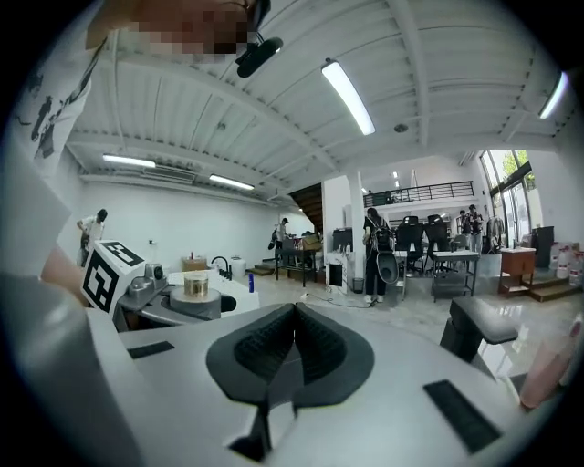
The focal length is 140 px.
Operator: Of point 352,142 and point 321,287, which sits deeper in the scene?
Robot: point 321,287
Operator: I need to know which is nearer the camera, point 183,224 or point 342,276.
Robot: point 342,276
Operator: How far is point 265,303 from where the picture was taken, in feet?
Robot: 8.1 feet
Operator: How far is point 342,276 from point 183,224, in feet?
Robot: 15.6 feet
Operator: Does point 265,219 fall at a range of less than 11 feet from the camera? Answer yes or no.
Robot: no
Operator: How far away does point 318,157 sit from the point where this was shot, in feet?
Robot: 9.0 feet
